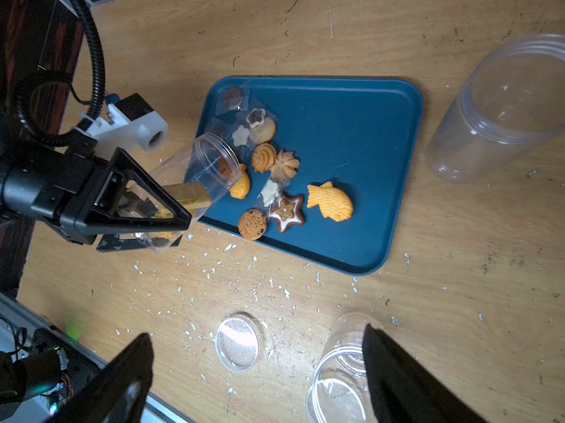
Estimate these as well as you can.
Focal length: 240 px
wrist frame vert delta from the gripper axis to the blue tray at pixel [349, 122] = Up by 0.045 metres.
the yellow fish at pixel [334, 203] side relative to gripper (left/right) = Right.
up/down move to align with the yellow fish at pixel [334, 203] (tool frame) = Down by 0.031 metres.
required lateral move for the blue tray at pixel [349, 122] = Right.
